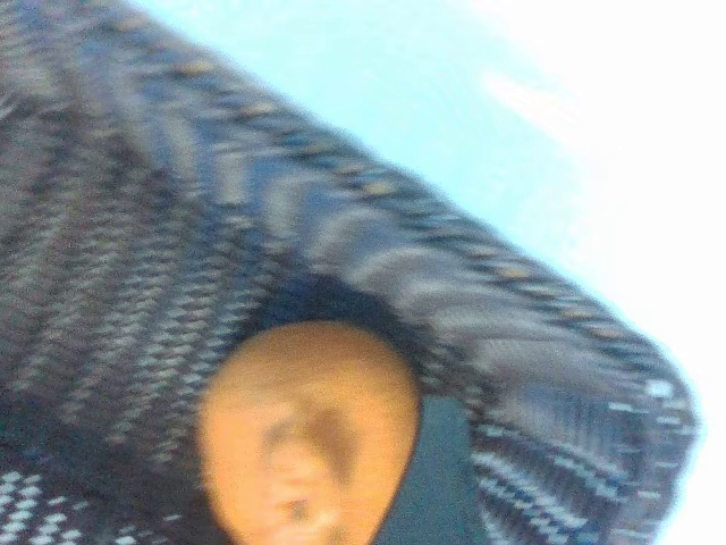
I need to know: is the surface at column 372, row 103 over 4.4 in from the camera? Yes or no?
Yes
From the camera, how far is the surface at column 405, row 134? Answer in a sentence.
The distance from the camera to the surface at column 405, row 134 is 8.0 in.
